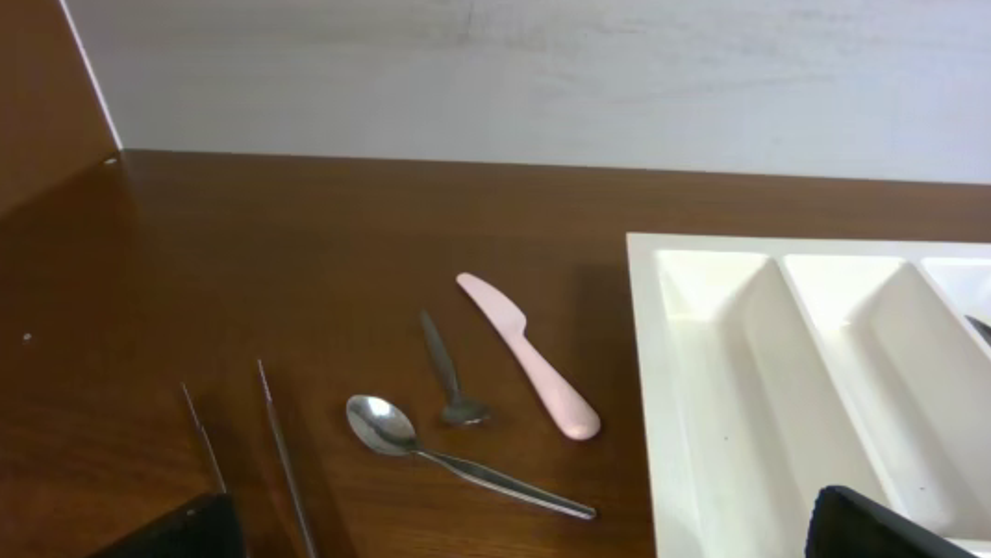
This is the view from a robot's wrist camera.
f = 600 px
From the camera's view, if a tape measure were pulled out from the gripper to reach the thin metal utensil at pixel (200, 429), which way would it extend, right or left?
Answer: left
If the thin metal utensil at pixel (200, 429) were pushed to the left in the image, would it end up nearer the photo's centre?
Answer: no
